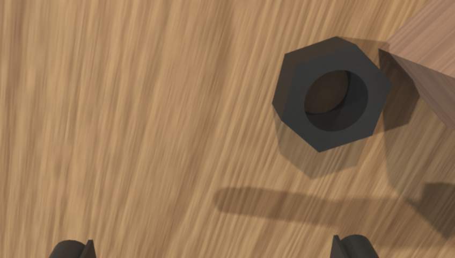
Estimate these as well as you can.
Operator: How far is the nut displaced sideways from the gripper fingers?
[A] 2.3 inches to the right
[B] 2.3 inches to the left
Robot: A
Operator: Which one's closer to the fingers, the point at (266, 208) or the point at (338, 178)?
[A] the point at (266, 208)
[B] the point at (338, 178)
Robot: A
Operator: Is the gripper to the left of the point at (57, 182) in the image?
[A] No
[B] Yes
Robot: A
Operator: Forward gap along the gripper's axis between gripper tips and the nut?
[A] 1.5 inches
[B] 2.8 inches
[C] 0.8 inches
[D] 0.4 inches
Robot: A
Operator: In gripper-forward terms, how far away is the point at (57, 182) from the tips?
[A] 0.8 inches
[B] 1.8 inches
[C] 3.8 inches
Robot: B
